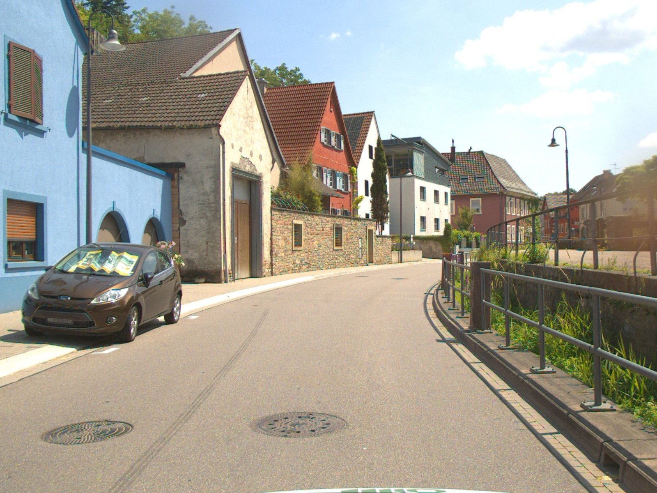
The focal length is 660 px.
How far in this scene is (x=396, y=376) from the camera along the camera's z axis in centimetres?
786

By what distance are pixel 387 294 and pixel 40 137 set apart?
421 inches

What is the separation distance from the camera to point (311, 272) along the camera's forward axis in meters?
32.8

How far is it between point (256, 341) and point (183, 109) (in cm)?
1674

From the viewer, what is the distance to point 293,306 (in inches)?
661

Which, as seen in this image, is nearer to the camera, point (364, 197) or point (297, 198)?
point (297, 198)

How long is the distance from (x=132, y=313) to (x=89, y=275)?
90 centimetres

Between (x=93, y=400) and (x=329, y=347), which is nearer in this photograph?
(x=93, y=400)

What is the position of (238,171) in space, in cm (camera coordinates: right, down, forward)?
(-355, -284, 2643)

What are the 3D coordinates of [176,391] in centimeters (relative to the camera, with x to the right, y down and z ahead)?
(-160, 145, 707)

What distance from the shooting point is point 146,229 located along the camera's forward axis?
894 inches

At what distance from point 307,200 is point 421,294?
637 inches

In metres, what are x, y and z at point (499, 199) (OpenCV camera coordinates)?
(20.27, -5.26, 77.76)

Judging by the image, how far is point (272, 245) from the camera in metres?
30.0

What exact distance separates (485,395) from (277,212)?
24.1 m

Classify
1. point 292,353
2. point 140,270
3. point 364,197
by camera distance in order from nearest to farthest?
point 292,353
point 140,270
point 364,197

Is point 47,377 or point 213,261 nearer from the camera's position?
point 47,377

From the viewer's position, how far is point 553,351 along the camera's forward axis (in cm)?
883

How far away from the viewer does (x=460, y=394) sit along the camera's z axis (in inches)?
270

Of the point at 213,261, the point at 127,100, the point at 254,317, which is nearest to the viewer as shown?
the point at 254,317

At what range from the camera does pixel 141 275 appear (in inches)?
441

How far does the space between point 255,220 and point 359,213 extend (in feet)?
69.0

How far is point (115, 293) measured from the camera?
36.3 feet
